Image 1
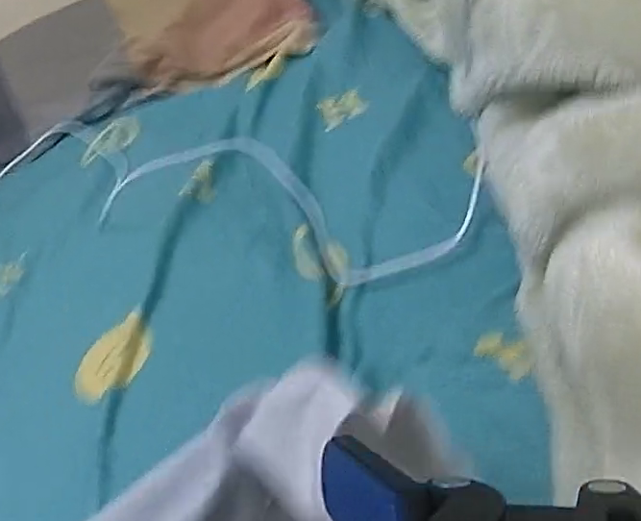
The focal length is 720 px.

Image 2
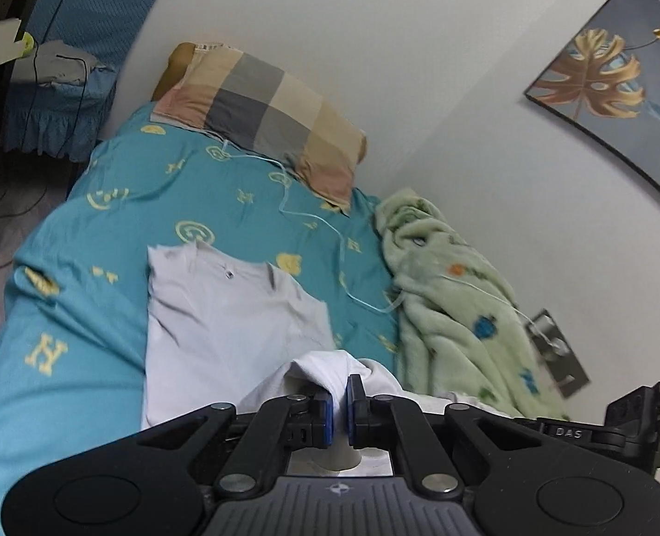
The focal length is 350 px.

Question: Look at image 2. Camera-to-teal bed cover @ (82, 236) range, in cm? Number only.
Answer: 43.3

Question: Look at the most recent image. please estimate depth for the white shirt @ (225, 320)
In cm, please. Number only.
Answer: 48.6

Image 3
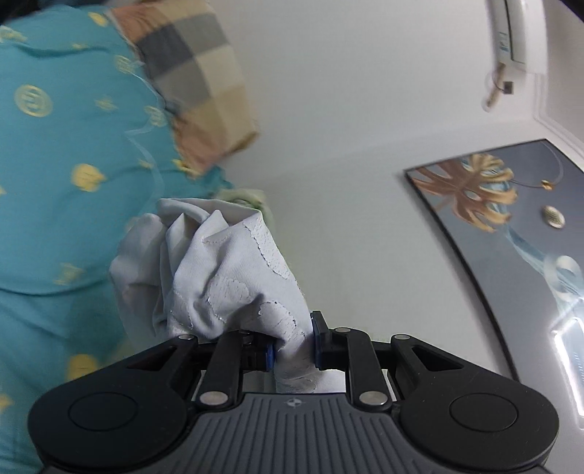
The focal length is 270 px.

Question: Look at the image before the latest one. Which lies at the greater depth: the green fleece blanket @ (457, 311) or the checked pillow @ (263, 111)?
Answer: checked pillow

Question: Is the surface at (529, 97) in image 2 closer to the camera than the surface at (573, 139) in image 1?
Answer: no

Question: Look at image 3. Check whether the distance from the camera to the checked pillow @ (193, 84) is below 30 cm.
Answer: no

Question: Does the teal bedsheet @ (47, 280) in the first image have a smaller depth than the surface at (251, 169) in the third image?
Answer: yes

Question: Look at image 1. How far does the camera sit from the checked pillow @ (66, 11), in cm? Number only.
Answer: 87.7

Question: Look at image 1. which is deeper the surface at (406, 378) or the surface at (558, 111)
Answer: surface at (406, 378)

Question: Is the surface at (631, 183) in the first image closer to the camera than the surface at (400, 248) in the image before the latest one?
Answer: yes

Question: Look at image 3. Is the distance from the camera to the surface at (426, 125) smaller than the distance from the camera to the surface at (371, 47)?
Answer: no

